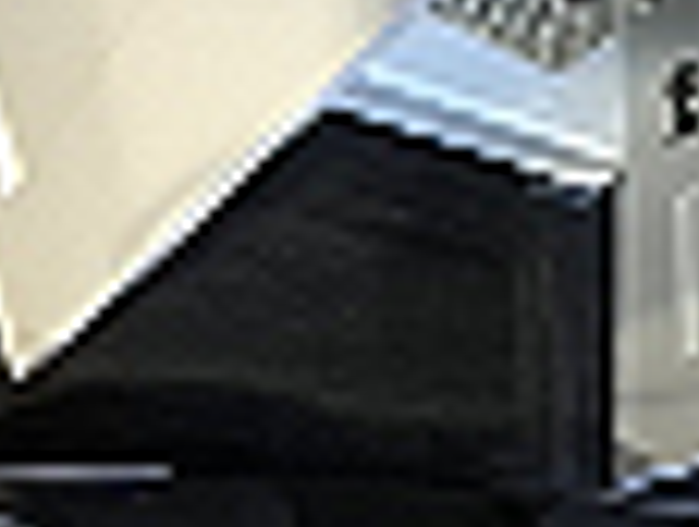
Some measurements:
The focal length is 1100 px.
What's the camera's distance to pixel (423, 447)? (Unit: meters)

~1.076 meters.

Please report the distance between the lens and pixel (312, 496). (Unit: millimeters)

~746 millimeters.

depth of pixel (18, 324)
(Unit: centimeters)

~77.1 centimeters.

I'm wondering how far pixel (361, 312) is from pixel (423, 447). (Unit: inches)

~5.7 inches.

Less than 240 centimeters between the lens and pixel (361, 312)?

Yes.

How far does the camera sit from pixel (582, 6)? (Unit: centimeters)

~112.1 centimeters.

